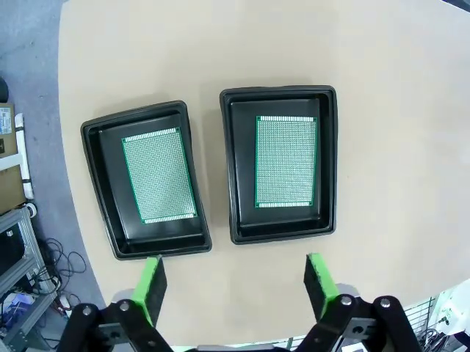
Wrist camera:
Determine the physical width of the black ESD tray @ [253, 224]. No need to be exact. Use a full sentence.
The breadth of the black ESD tray @ [253, 224] is about 133 millimeters.
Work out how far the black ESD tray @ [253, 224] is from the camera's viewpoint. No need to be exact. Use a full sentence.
The depth at the black ESD tray @ [253, 224] is 354 millimeters.
